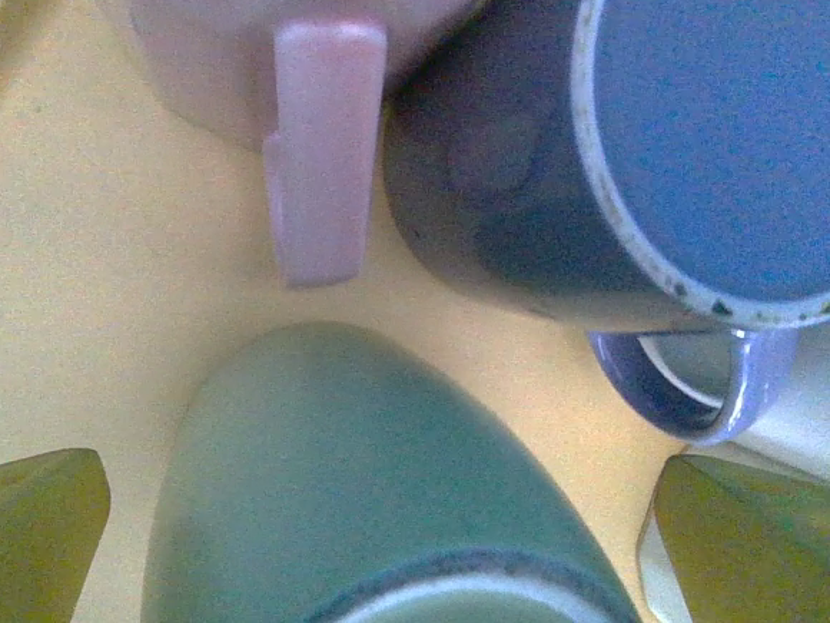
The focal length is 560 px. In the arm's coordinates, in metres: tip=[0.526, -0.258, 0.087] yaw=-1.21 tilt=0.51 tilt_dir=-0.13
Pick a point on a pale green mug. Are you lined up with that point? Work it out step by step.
Pale green mug: at (345, 453)
Where the gripper would land: (379, 483)
Offset right in the image: about -0.007 m
Offset up in the image: about 0.009 m
Image right, in the arm's axes = (cos(yaw), sin(yaw)) = (cos(-1.21), sin(-1.21)) = (0.353, -0.936)
Image up, in the arm's axes = (-sin(yaw), cos(yaw)) = (0.936, 0.353)
Move = offset right * image right + offset up * image up = -0.007 * (0.353, -0.936) + 0.009 * (0.936, 0.353) = (0.006, 0.010) m
Target = tip + move = (0.526, -0.258) + (0.006, 0.010) = (0.532, -0.248) m
Length of the move = sqrt(0.006^2 + 0.010^2) = 0.012 m
Lined up (within 0.02 m)? 0.012 < 0.02, so yes
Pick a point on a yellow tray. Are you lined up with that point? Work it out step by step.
Yellow tray: at (73, 351)
Where the gripper would land: (379, 483)
Offset right in the image: about -0.065 m
Offset up in the image: about 0.014 m
Image right, in the arm's axes = (cos(yaw), sin(yaw)) = (cos(-1.21), sin(-1.21)) = (0.353, -0.936)
Image up, in the arm's axes = (-sin(yaw), cos(yaw)) = (0.936, 0.353)
Move = offset right * image right + offset up * image up = -0.065 * (0.353, -0.936) + 0.014 * (0.936, 0.353) = (-0.010, 0.066) m
Target = tip + move = (0.526, -0.258) + (-0.010, 0.066) = (0.516, -0.192) m
Length of the move = sqrt((-0.010)^2 + 0.066^2) = 0.067 m
Lined up (within 0.02 m)? 0.067 >= 0.02, so no
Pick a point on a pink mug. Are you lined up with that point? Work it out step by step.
Pink mug: at (222, 22)
Where the gripper would land: (379, 483)
Offset right in the image: about -0.025 m
Offset up in the image: about 0.068 m
Image right, in the arm's axes = (cos(yaw), sin(yaw)) = (cos(-1.21), sin(-1.21)) = (0.353, -0.936)
Image up, in the arm's axes = (-sin(yaw), cos(yaw)) = (0.936, 0.353)
Move = offset right * image right + offset up * image up = -0.025 * (0.353, -0.936) + 0.068 * (0.936, 0.353) = (0.055, 0.047) m
Target = tip + move = (0.526, -0.258) + (0.055, 0.047) = (0.581, -0.211) m
Length of the move = sqrt(0.055^2 + 0.047^2) = 0.072 m
Lined up (within 0.02 m)? 0.072 >= 0.02, so no
